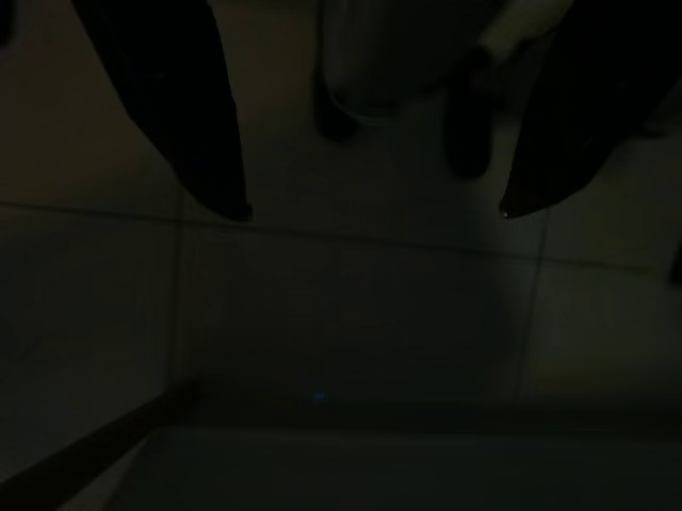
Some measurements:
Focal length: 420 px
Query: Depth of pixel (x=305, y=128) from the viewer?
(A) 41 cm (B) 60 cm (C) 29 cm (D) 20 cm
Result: (B) 60 cm
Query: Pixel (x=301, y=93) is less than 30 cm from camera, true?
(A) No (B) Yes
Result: (A) No
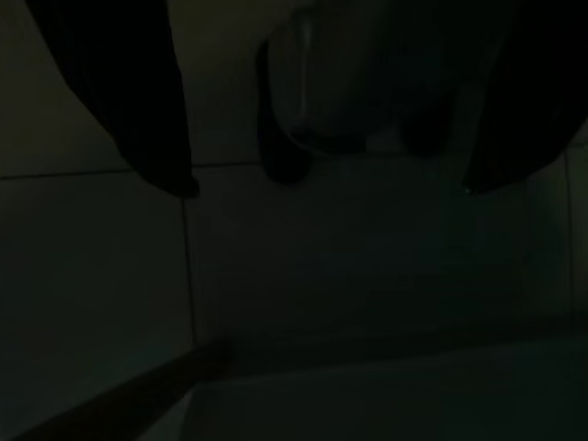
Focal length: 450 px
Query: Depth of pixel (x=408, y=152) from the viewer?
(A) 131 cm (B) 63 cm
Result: (B) 63 cm
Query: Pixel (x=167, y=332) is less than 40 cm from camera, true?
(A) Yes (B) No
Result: (B) No
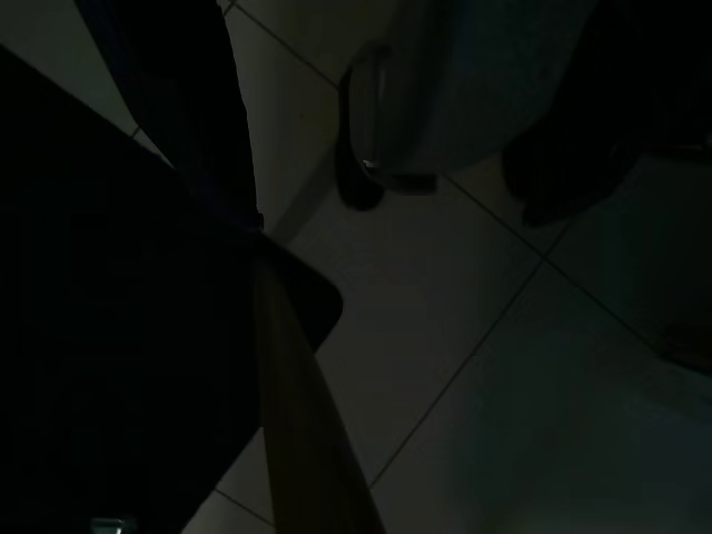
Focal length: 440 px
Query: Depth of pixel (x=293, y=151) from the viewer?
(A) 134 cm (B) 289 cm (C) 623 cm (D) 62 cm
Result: (D) 62 cm
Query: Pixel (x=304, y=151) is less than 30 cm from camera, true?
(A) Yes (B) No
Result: (B) No
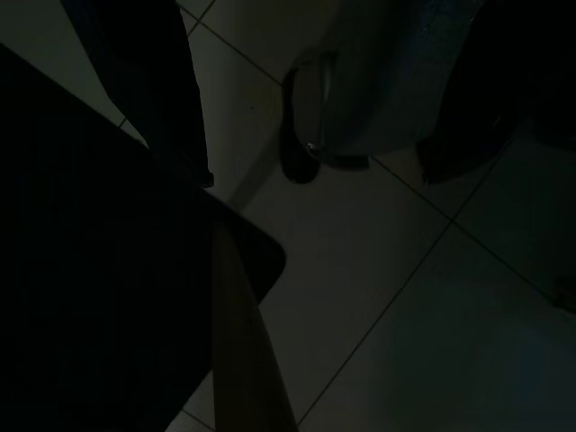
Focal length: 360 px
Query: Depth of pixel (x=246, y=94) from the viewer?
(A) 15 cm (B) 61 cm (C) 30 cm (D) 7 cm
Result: (B) 61 cm
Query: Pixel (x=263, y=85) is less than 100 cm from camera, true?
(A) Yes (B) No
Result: (A) Yes
